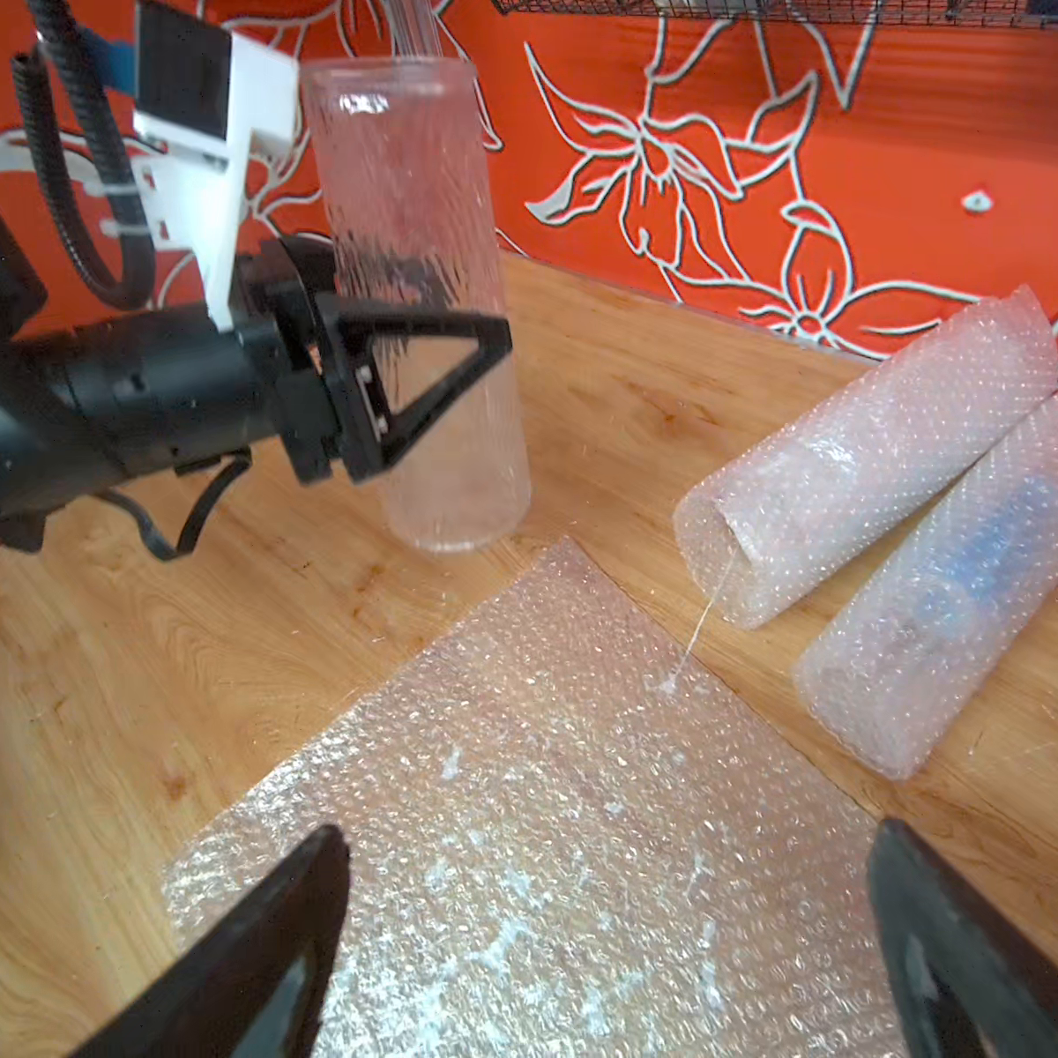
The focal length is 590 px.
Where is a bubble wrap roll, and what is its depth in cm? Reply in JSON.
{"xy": [855, 465], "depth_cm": 38.4}
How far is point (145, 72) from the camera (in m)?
0.185
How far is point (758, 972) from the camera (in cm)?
27.8
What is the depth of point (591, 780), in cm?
34.2
